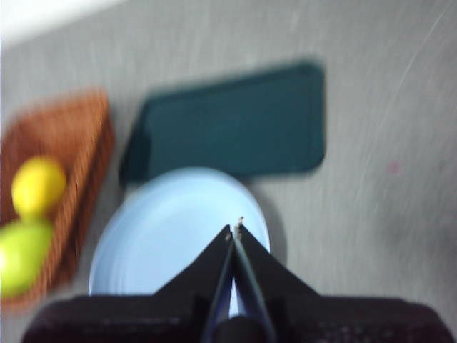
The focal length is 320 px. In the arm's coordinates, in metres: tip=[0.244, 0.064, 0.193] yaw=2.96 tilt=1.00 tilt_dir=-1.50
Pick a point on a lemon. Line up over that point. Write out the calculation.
Lemon: at (39, 186)
Where the gripper would land: (312, 322)
Error right in the image ≈ -0.293 m
Error up in the image ≈ 0.152 m
Image right, in the arm's axes = (cos(yaw), sin(yaw)) = (cos(2.96), sin(2.96)) = (-0.984, 0.181)
Image up, in the arm's axes = (-sin(yaw), cos(yaw)) = (-0.181, -0.984)
Move = error right × image right + error up × image up = -0.293 × (-0.984, 0.181) + 0.152 × (-0.181, -0.984) = (0.261, -0.203) m
New position = tip + move = (0.244, 0.064) + (0.261, -0.203) = (0.505, -0.139) m
Distance to move = √(0.261² + (-0.203)²) = 0.331 m
Lined up before the move (within 0.02 m)? 0.331 ≥ 0.02, so no
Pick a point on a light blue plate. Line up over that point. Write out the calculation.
Light blue plate: at (172, 229)
Where the gripper would land: (312, 322)
Error right in the image ≈ -0.142 m
Error up in the image ≈ 0.101 m
Image right, in the arm's axes = (cos(yaw), sin(yaw)) = (cos(2.96), sin(2.96)) = (-0.984, 0.181)
Image up, in the arm's axes = (-sin(yaw), cos(yaw)) = (-0.181, -0.984)
Move = error right × image right + error up × image up = -0.142 × (-0.984, 0.181) + 0.101 × (-0.181, -0.984) = (0.121, -0.125) m
New position = tip + move = (0.244, 0.064) + (0.121, -0.125) = (0.365, -0.061) m
Distance to move = √(0.121² + (-0.125)²) = 0.174 m
Lined up before the move (within 0.02 m)? 0.174 ≥ 0.02, so no
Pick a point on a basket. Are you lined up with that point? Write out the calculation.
Basket: at (72, 121)
Where the gripper would land: (312, 322)
Error right in the image ≈ -0.312 m
Error up in the image ≈ 0.280 m
Image right, in the arm's axes = (cos(yaw), sin(yaw)) = (cos(2.96), sin(2.96)) = (-0.984, 0.181)
Image up, in the arm's axes = (-sin(yaw), cos(yaw)) = (-0.181, -0.984)
Move = error right × image right + error up × image up = -0.312 × (-0.984, 0.181) + 0.280 × (-0.181, -0.984) = (0.256, -0.332) m
New position = tip + move = (0.244, 0.064) + (0.256, -0.332) = (0.500, -0.268) m
Distance to move = √(0.256² + (-0.332)²) = 0.419 m
Lined up (within 0.02 m)? 0.419 ≥ 0.02, so no
